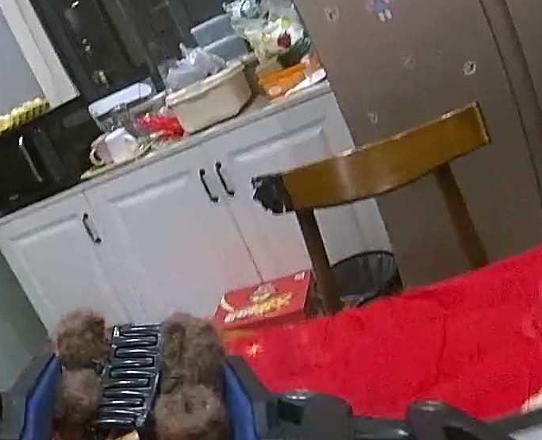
camera-to-pixel <450, 426> distance: 3 in
pixel <418, 74> observed depth: 51 in
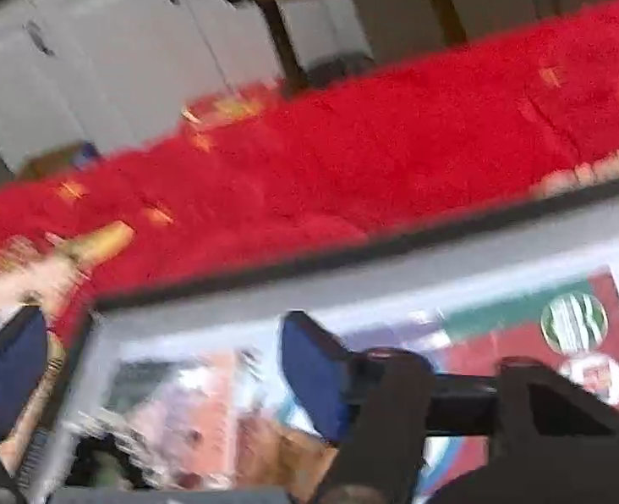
camera-to-pixel <512, 445> distance: 3 in
pixel <386, 165> observed depth: 16 in
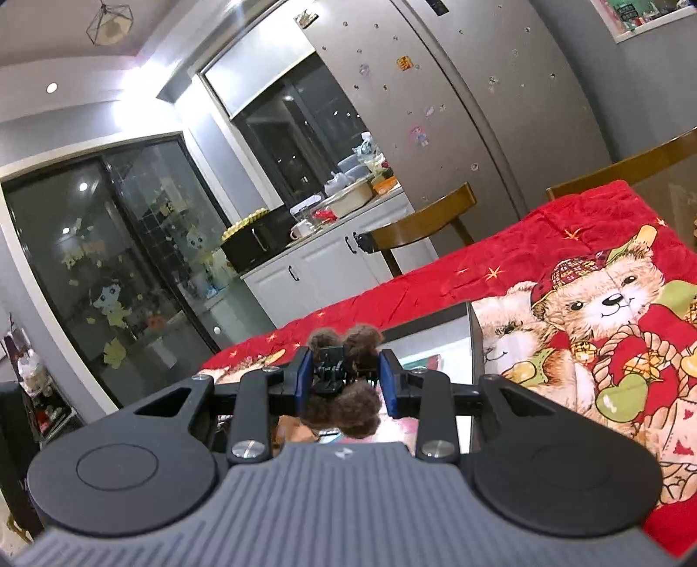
camera-to-pixel <360, 245> distance: 47 in
pixel <514, 221> observed depth: 48 in
